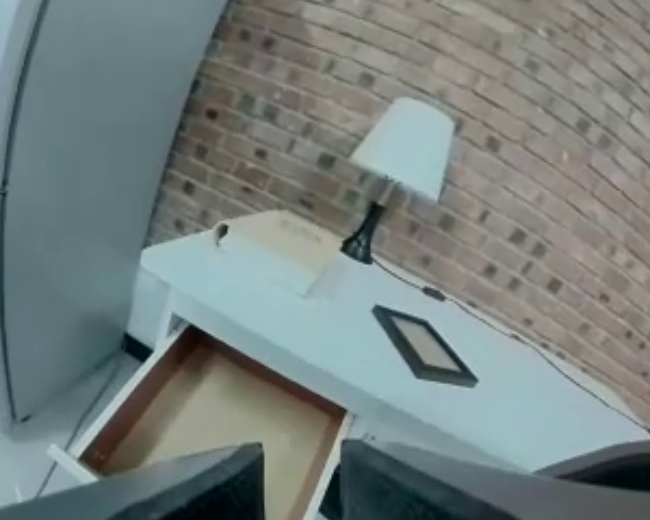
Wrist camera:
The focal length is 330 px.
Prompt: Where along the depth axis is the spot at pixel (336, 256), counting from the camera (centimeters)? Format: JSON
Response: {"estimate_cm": 70.8}

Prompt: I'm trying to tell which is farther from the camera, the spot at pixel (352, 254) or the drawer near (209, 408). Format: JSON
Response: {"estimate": "spot at pixel (352, 254)"}

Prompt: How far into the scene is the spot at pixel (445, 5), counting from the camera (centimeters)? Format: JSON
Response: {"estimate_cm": 72.6}

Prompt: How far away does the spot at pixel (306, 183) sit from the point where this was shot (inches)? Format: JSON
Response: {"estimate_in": 35.1}

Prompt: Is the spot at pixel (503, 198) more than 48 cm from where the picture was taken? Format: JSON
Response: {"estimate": true}

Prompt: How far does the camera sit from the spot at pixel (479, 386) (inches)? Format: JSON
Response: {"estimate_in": 17.4}

